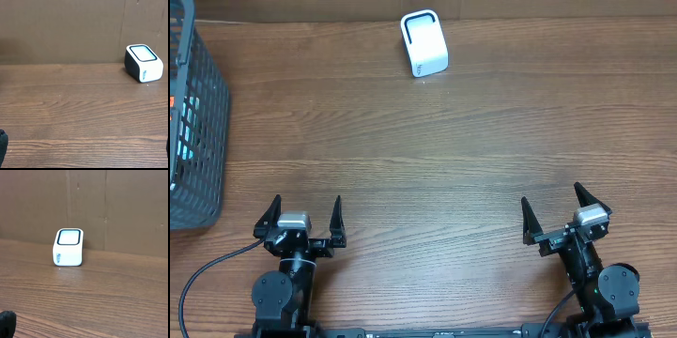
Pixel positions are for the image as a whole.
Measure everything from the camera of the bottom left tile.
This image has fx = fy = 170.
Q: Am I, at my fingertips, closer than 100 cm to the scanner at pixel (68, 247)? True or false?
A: True.
